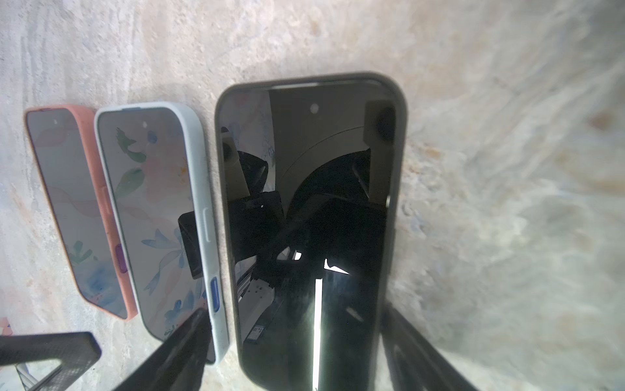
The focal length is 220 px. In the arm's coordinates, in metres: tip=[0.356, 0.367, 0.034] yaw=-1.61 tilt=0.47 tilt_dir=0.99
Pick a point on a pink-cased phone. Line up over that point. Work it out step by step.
Pink-cased phone: at (59, 126)
Where the gripper would land: (304, 301)
Error right in the image: about -0.161 m
Error up in the image: about 0.081 m
Image right, in the arm's axes = (cos(yaw), sin(yaw)) = (cos(-1.61), sin(-1.61)) = (-0.039, -0.999)
Image up, in the arm's axes = (-sin(yaw), cos(yaw)) = (0.999, -0.039)
Move = error right * image right + error up * image up = -0.161 * (-0.039, -0.999) + 0.081 * (0.999, -0.039) = (0.087, 0.158) m
Target = tip + move = (0.356, 0.367) + (0.087, 0.158) = (0.443, 0.525) m
Distance to move = sqrt(0.087^2 + 0.158^2) = 0.180 m
Lined up already (within 0.02 m)? 0.180 >= 0.02, so no
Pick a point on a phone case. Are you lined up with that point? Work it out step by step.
Phone case: at (94, 284)
Where the gripper would land: (304, 301)
Error right in the image: about -0.178 m
Error up in the image: about -0.033 m (measured parallel to the ground, though from here the point appears above the landing spot)
Image right, in the arm's axes = (cos(yaw), sin(yaw)) = (cos(-1.61), sin(-1.61)) = (-0.039, -0.999)
Image up, in the arm's axes = (-sin(yaw), cos(yaw)) = (0.999, -0.039)
Move = error right * image right + error up * image up = -0.178 * (-0.039, -0.999) + (-0.033) * (0.999, -0.039) = (-0.026, 0.179) m
Target = tip + move = (0.356, 0.367) + (-0.026, 0.179) = (0.330, 0.546) m
Distance to move = sqrt((-0.026)^2 + 0.179^2) = 0.181 m
Lined up (within 0.02 m)? 0.181 >= 0.02, so no
